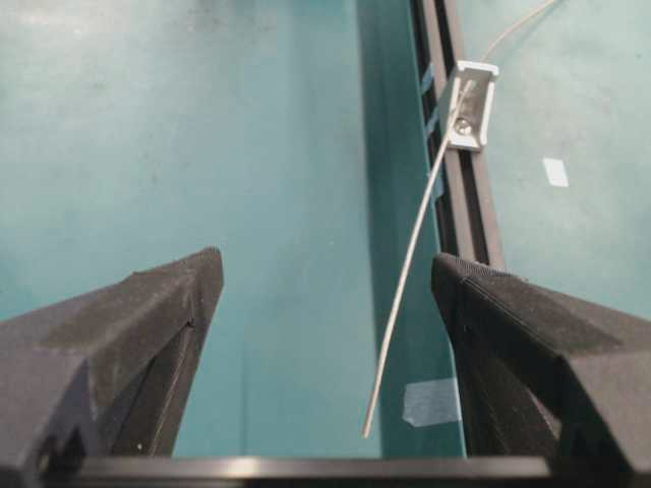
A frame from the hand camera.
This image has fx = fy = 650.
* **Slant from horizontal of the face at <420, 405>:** 1°
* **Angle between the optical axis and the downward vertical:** 34°
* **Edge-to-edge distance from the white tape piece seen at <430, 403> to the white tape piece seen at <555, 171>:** 132 mm
